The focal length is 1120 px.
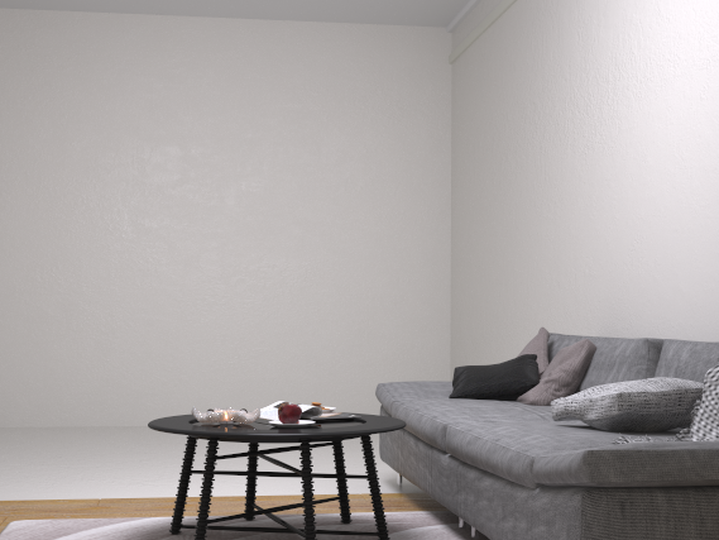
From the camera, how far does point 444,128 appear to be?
9.16 metres

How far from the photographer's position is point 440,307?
9088 millimetres

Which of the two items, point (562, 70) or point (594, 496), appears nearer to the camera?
point (594, 496)

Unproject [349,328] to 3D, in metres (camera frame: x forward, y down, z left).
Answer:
(8.96, 0.47, 0.08)

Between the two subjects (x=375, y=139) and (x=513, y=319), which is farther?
(x=375, y=139)

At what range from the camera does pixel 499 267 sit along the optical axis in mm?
7690

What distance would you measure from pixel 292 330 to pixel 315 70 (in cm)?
209

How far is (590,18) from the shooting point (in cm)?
604

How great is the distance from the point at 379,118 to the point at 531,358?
13.7 feet

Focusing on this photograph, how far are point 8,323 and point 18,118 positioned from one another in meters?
1.58

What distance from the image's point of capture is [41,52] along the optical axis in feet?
28.5

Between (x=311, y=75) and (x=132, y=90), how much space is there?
4.65 feet

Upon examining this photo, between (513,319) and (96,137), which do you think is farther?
(96,137)

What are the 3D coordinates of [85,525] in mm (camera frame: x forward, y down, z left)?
(4311, 994, 1067)

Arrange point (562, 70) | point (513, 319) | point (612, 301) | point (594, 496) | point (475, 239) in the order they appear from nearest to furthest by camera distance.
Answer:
point (594, 496)
point (612, 301)
point (562, 70)
point (513, 319)
point (475, 239)

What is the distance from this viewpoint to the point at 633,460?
2740mm

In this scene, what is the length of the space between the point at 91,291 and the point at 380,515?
17.0 ft

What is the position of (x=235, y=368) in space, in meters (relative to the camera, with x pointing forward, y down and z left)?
(8.82, 0.78, 0.98)

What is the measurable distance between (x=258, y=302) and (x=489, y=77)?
2.51 metres

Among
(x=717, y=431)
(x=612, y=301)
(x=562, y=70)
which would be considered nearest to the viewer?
(x=717, y=431)

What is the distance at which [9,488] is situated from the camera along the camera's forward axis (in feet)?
17.7

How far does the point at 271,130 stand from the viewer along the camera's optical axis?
8.94 meters

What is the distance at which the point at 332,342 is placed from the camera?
894 centimetres
